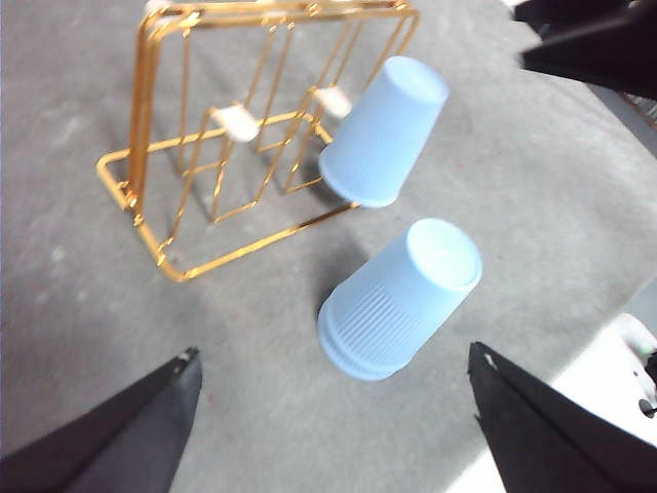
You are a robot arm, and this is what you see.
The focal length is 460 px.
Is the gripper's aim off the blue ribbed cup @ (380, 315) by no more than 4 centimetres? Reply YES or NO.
NO
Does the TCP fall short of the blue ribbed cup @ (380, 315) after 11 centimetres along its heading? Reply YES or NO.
YES
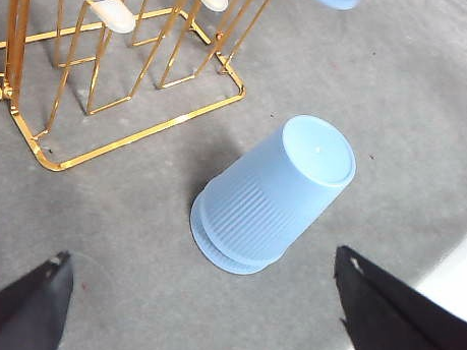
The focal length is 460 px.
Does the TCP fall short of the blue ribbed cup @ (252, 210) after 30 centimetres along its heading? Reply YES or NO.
NO
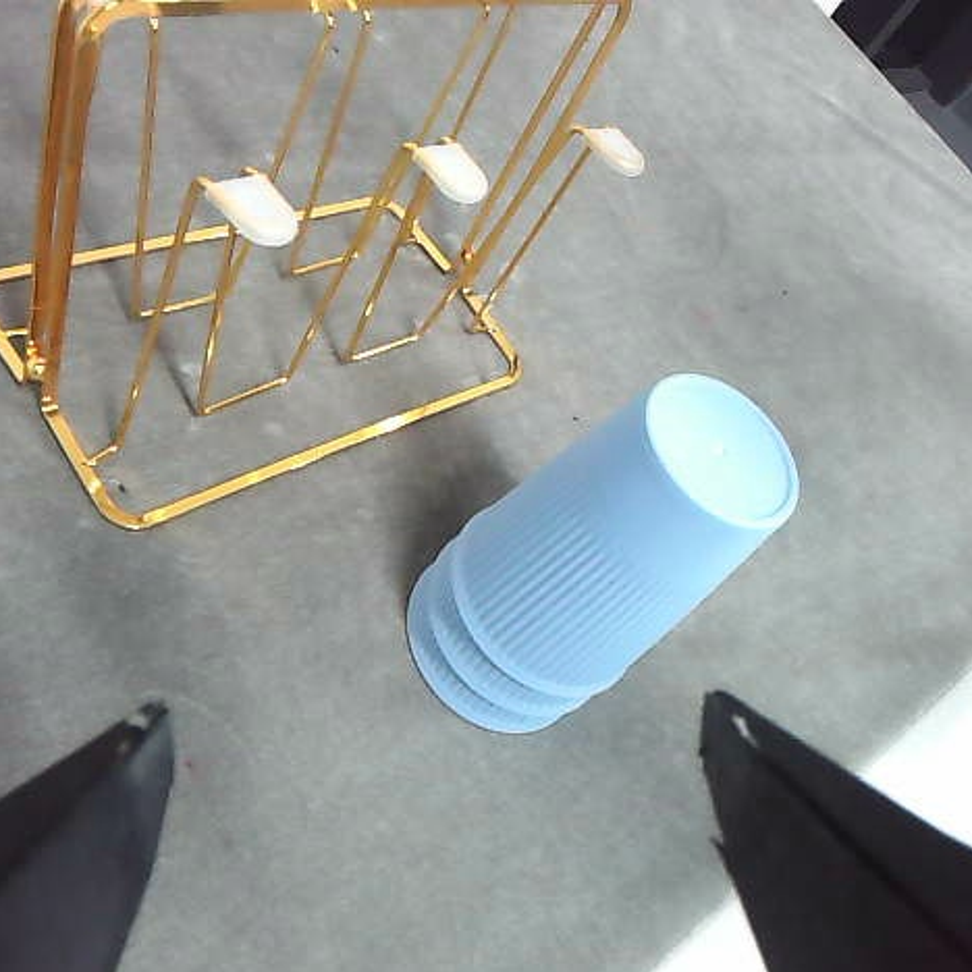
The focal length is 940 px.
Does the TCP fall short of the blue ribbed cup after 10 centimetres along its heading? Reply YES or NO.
YES
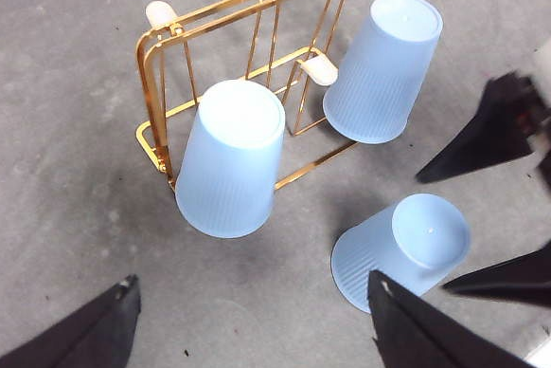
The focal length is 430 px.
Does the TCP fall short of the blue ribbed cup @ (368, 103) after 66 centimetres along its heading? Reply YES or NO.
NO
